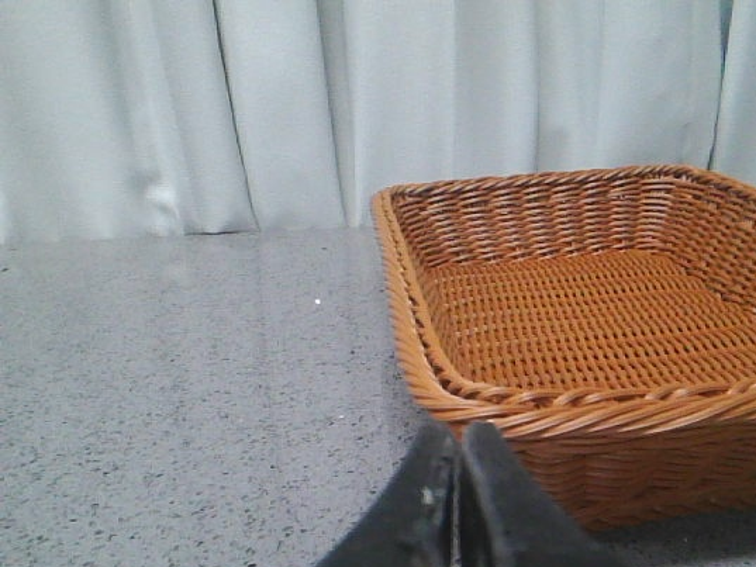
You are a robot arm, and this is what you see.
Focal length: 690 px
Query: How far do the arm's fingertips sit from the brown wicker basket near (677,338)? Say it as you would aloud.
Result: Twenty-eight centimetres.
